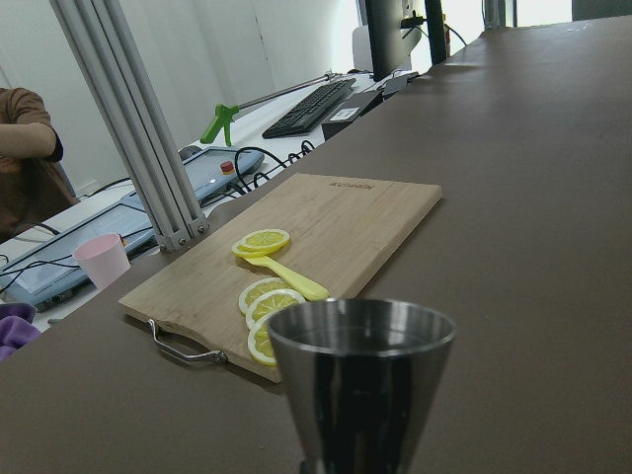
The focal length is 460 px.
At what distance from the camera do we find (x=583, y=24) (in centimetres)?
119.7

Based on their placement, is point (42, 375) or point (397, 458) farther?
point (42, 375)

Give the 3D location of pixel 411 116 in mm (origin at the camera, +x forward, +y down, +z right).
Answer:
(878, -236, 181)

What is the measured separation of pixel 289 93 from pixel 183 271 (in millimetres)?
1140

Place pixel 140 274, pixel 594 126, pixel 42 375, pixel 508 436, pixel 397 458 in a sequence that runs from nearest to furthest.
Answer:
pixel 397 458, pixel 508 436, pixel 42 375, pixel 140 274, pixel 594 126

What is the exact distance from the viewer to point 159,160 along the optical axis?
0.568 m

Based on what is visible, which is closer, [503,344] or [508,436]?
[508,436]

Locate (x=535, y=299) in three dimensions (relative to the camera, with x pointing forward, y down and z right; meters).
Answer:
(0.392, 0.051, 0.187)

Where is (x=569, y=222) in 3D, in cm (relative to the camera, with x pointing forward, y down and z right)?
(47.4, -1.8, 26.1)

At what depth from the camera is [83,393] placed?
1.371ft

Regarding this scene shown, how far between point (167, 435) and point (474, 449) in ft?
0.742

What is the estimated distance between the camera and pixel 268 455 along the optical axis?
322mm

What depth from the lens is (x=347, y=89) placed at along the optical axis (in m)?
1.493

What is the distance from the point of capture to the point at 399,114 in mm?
899

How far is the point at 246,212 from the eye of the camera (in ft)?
2.060

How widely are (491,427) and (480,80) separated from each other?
843 mm

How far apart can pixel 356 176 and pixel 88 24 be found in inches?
15.39

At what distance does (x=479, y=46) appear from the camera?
123.7 centimetres

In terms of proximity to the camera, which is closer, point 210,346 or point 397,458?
point 397,458

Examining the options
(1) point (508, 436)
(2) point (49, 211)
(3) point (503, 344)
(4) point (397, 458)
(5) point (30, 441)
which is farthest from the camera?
(2) point (49, 211)

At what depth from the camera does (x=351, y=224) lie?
539 mm

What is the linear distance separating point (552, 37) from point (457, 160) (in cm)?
73.7

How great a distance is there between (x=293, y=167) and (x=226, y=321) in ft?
1.338
